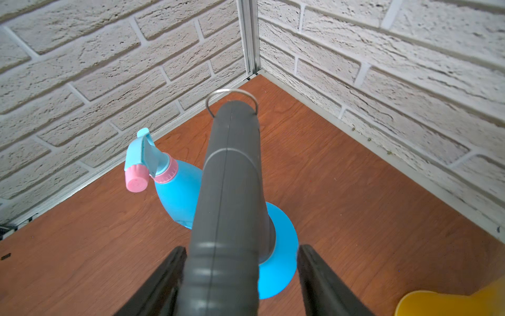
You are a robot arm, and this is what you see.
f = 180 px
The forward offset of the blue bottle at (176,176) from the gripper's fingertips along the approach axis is 11.7 cm.
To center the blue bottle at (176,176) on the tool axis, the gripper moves 8.2 cm left and 2.8 cm down.
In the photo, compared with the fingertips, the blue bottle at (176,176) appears higher.
